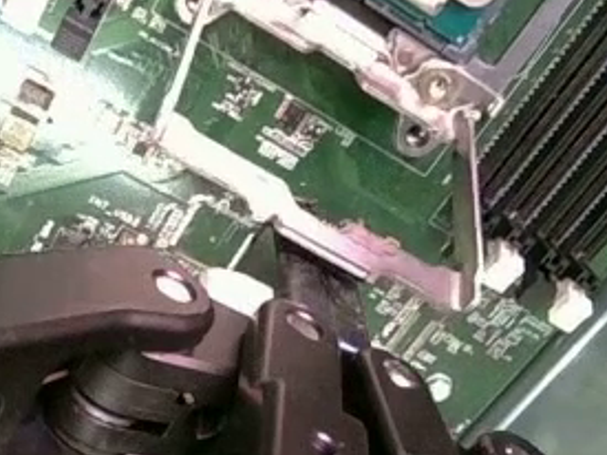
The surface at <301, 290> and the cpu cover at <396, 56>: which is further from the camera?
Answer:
the cpu cover at <396, 56>
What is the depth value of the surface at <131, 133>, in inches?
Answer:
7.7 inches
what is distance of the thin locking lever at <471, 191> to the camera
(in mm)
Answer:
196 millimetres
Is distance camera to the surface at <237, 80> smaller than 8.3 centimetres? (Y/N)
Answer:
N
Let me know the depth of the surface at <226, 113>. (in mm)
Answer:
196 millimetres
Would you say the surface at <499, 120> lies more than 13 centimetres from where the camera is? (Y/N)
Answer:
Y
